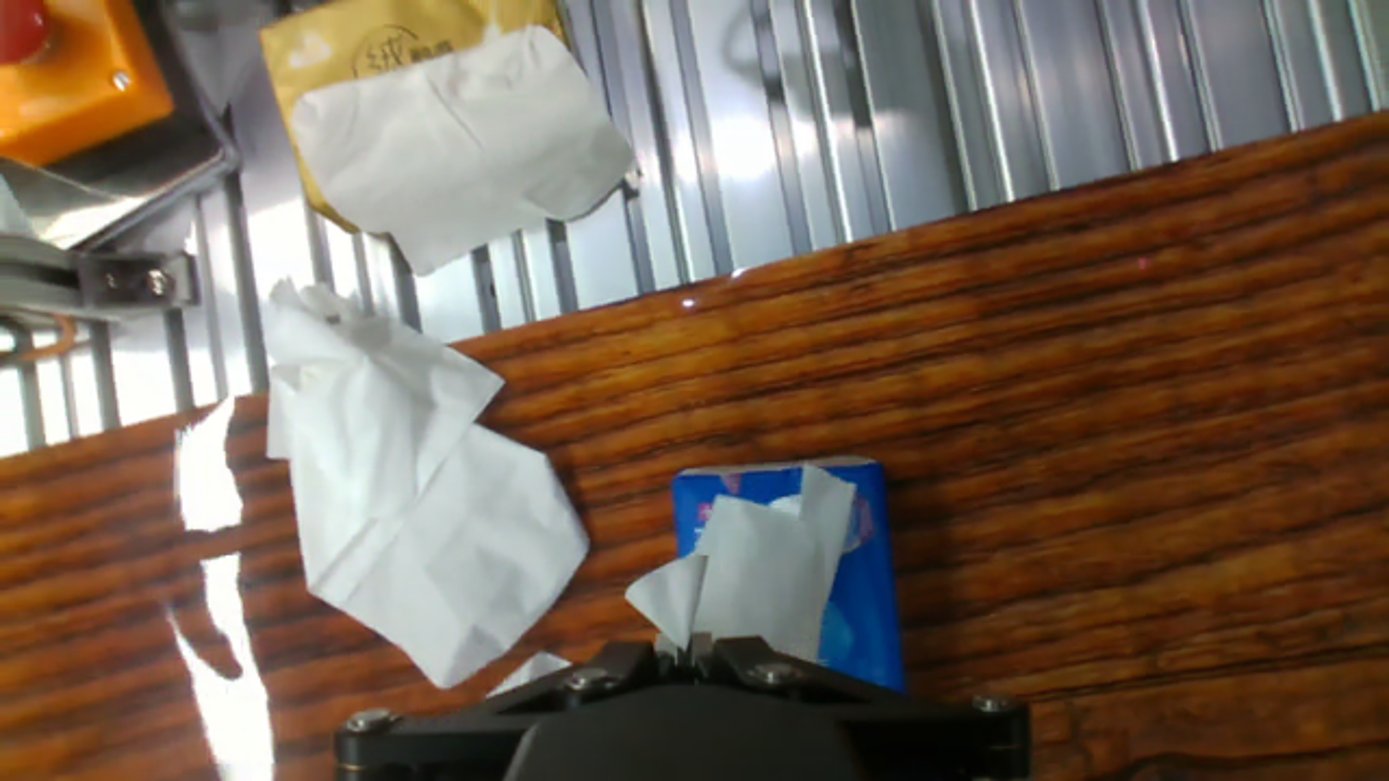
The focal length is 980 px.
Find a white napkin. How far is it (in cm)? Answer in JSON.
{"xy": [461, 148], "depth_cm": 43.3}
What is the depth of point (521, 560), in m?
0.462
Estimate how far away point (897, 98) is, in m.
0.480
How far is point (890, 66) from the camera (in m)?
0.482
